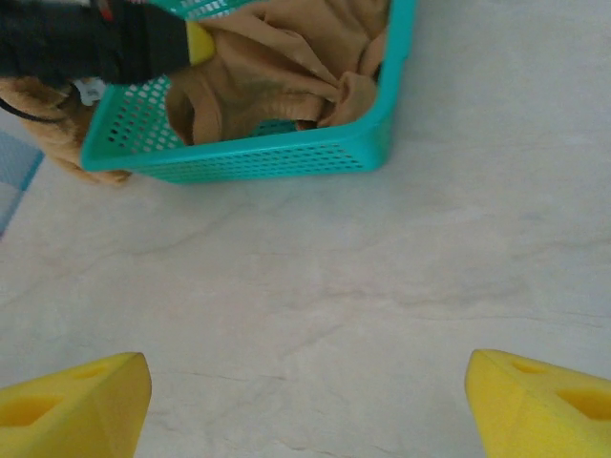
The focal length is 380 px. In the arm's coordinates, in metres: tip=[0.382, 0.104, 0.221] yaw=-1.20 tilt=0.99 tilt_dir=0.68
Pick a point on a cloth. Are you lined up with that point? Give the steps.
Cloth: pixel (300, 61)
Going straight down, the gripper lands at: (431, 399)
Offset right in the image ≈ -0.060 m
Offset up in the image ≈ 0.279 m
Image right, in the arm's axes = (cos(yaw), sin(yaw)) = (cos(-1.20), sin(-1.20)) = (0.362, -0.932)
Image up, in the arm's axes = (-sin(yaw), cos(yaw)) = (0.932, 0.362)
Move = offset right × image right + offset up × image up = -0.060 × (0.362, -0.932) + 0.279 × (0.932, 0.362) = (0.238, 0.157) m
Target = tip + move = (0.382, 0.104) + (0.238, 0.157) = (0.620, 0.261) m
Length of the move = √(0.238² + 0.157²) = 0.285 m
Lined up (within 0.02 m)? 0.285 ≥ 0.02, so no
